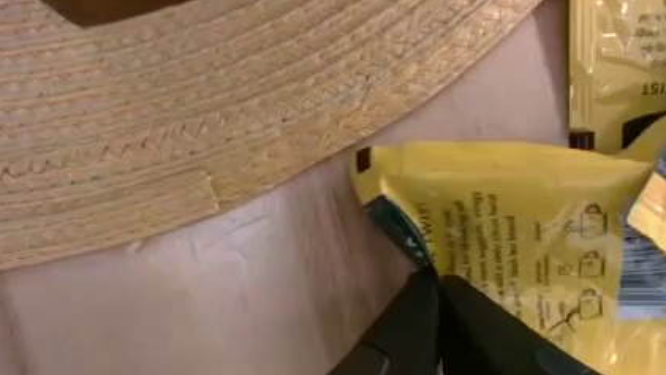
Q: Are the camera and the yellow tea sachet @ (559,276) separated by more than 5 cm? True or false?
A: true
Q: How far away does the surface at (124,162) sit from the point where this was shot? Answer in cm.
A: 10.7 cm
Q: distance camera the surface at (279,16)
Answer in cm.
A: 10.8 cm
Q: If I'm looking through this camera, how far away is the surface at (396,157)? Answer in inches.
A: 3.9 in
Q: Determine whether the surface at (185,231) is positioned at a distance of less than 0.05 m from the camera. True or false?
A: false
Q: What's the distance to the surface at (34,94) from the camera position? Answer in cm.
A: 10.8 cm
